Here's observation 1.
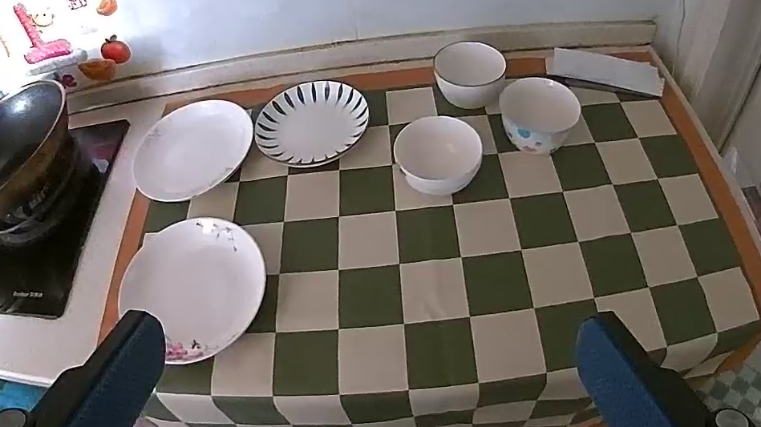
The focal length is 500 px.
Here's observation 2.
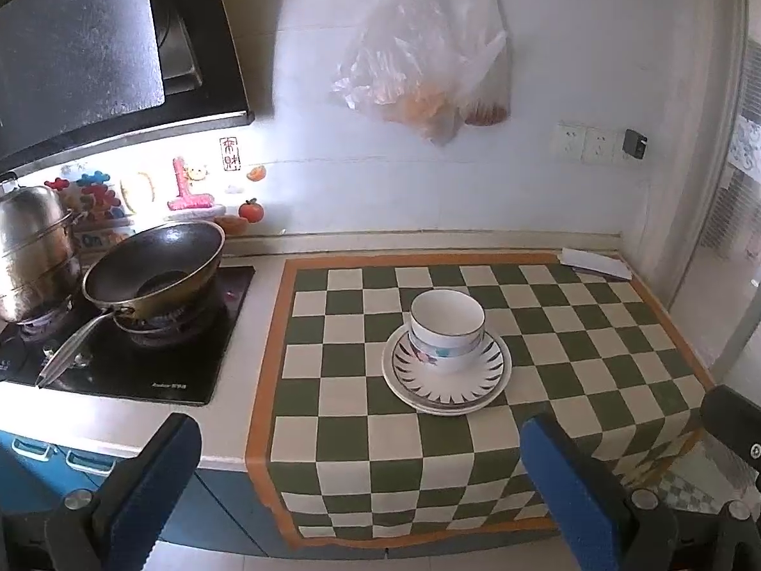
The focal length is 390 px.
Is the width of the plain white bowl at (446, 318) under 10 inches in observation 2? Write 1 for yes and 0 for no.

1

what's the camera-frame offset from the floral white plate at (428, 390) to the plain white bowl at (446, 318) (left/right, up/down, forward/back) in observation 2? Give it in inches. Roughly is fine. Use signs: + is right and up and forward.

(+1, +4, +0)

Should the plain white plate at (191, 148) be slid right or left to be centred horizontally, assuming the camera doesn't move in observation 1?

right

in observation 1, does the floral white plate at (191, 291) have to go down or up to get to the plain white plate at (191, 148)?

up

